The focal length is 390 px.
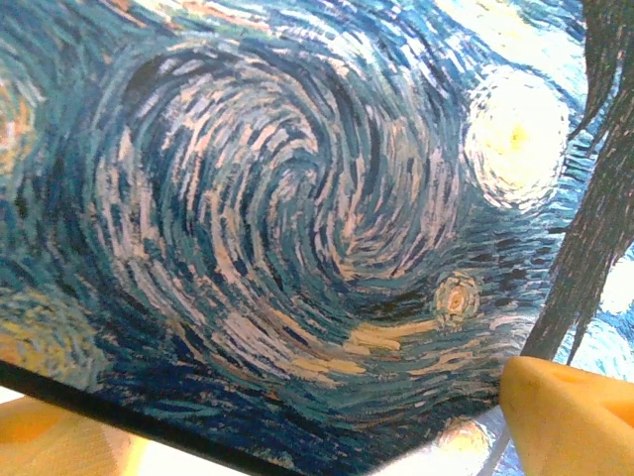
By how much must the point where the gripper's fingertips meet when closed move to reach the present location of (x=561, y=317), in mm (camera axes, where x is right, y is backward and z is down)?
(60, -4, -14)

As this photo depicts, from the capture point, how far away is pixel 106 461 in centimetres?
7.4

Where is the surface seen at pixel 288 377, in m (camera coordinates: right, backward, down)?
(-0.007, -0.085, 0.031)

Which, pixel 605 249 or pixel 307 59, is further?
pixel 605 249

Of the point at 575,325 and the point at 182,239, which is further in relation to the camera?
the point at 575,325

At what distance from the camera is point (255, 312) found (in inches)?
3.19

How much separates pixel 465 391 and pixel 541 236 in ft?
0.136

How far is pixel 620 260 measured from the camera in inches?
3.90

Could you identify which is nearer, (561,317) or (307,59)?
(307,59)

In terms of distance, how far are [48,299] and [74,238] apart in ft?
0.042

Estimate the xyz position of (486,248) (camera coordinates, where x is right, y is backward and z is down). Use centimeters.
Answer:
(3.8, -8.9, 0.2)

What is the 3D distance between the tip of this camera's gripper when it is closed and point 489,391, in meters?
0.040

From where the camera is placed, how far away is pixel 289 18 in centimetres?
7.3

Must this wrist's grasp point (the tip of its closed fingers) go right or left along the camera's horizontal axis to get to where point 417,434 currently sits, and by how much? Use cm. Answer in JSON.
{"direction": "right", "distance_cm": 2.2}

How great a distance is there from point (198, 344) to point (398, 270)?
45mm

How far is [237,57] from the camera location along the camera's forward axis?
2.85 inches

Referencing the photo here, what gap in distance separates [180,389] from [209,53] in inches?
2.65

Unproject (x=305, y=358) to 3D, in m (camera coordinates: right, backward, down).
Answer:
(-0.003, -0.085, 0.026)

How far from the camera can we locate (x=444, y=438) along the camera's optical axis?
95 millimetres

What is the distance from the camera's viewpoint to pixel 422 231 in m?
0.084

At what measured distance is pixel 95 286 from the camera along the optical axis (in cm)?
7.4

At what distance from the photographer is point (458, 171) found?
0.084 metres

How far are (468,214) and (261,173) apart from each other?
0.153 feet

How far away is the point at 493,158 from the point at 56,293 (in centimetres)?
9.4
